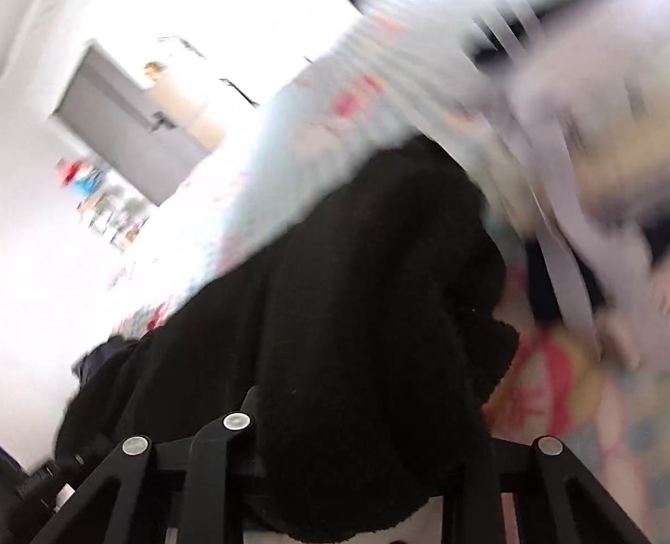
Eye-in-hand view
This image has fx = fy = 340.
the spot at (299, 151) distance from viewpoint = 0.564 metres
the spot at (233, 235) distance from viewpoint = 0.573 metres
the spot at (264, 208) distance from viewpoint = 0.539 metres
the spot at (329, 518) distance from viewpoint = 0.060 metres
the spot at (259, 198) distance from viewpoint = 0.576 metres
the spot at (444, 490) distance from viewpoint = 0.060 metres
